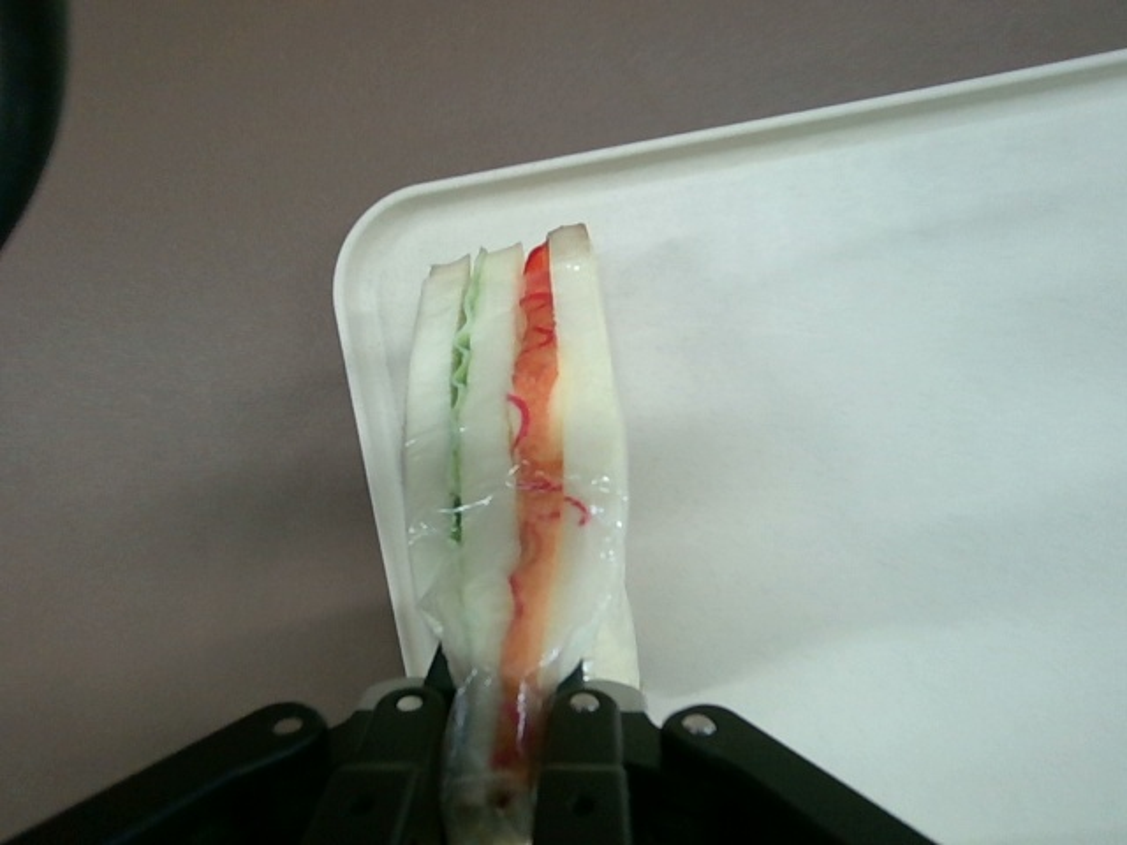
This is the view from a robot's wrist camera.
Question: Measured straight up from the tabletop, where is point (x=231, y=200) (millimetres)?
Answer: 0 mm

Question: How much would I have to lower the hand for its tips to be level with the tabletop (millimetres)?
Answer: 72 mm

